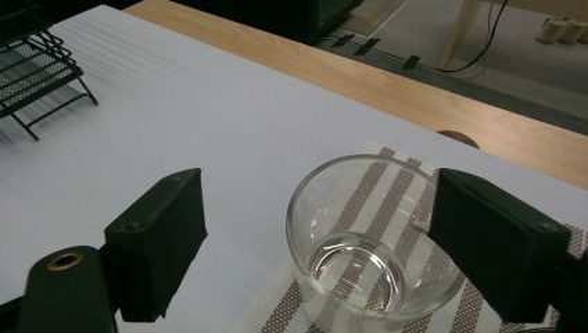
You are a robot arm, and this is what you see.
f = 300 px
Distance (the white desk at (172, 118), the brown-and-white striped placemat at (479, 308)) (m):
0.289
Distance (point (537, 218), point (144, 314)) (m):
0.091
Distance (point (394, 20), point (92, 17)) (m):
1.696
Distance (point (100, 229), point (407, 64)) (m):
1.525
the white desk at (172, 118) range from camera (m):
0.295
the brown-and-white striped placemat at (479, 308) depth value (m):
0.178
range offset point (407, 64) behind point (201, 144) (m):
1.190
